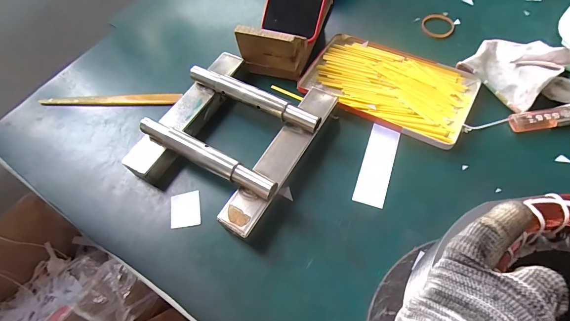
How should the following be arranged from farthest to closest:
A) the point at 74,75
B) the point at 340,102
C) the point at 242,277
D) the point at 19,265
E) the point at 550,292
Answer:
the point at 19,265
the point at 74,75
the point at 340,102
the point at 242,277
the point at 550,292

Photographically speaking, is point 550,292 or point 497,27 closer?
point 550,292

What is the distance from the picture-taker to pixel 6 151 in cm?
42.4

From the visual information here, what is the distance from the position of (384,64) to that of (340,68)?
5.8 centimetres

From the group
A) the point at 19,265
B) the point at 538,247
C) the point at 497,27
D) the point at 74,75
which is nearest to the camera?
the point at 538,247

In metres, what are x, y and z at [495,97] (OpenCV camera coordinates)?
(0.249, -0.075, 0.380)

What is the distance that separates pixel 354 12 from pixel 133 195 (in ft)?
1.365

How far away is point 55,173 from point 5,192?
0.438m

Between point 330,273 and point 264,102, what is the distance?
0.644ft

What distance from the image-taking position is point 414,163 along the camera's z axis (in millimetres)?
355

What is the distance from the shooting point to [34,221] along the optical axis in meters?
0.747

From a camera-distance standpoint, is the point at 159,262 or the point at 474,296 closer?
the point at 474,296

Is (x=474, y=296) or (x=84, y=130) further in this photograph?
(x=84, y=130)

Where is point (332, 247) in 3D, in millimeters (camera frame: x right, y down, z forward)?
(47, 86, 317)

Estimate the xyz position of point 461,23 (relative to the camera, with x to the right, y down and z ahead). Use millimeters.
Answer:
(251, -195, 456)

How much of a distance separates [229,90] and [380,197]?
21.2 cm

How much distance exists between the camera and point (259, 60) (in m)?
0.423

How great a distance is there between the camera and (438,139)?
0.355 meters

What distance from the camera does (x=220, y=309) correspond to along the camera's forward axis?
30.4cm

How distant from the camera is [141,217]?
1.163ft

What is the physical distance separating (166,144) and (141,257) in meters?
0.121

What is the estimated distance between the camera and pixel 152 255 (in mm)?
329

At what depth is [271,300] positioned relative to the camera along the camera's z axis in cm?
30.2
